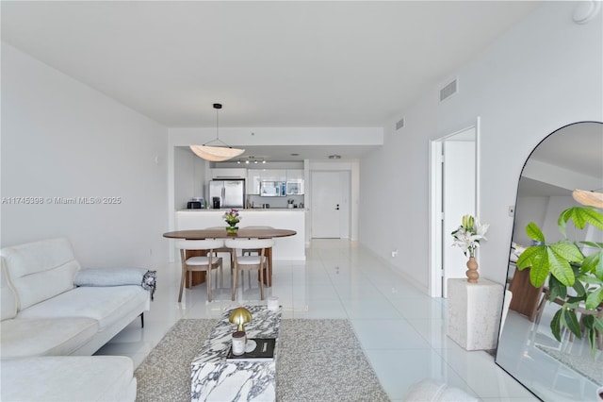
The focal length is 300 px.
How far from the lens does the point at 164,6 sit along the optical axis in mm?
2121

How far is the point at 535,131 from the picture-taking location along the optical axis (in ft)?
7.32

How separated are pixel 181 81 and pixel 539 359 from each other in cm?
419

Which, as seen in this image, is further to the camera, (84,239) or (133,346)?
(84,239)

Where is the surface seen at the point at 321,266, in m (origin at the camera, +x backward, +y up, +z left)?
(-5.71, -1.25, -0.39)

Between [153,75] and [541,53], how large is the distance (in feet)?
11.8

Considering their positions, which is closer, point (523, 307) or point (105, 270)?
point (523, 307)

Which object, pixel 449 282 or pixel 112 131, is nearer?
pixel 449 282

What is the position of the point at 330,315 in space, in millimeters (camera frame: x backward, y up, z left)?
(-3324, -1272, -319)

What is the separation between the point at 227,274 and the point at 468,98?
4.39 m

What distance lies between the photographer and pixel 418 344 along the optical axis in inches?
105

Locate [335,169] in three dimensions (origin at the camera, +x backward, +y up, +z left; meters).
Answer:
(-9.11, 0.96, -1.05)

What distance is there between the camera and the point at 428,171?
396 centimetres

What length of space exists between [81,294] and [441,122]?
13.6ft

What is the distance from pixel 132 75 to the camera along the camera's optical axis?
10.9ft

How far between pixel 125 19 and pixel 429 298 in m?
4.27

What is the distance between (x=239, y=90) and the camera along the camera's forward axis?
3838 millimetres

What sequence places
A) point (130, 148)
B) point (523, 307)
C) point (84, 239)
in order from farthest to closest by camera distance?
point (130, 148) → point (84, 239) → point (523, 307)

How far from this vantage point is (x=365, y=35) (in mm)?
2529

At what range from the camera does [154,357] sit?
2461mm

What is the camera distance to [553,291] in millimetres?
1835

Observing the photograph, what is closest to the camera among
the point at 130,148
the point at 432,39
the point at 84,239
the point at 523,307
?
the point at 523,307

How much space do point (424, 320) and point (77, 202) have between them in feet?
13.5
